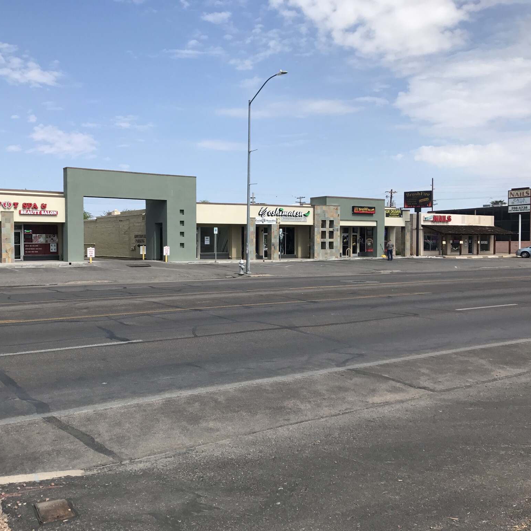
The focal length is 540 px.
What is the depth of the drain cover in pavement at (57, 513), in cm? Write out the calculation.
Endpoints: (37, 515), (72, 509)
Actual size ≈ 26.3 cm
Size in the image = √((72 − 37)² + (515 − 509)²) = 36 px
Depth = focal length × actual size / size in the image = 540 × 26.3 / 36 = 394.5 cm
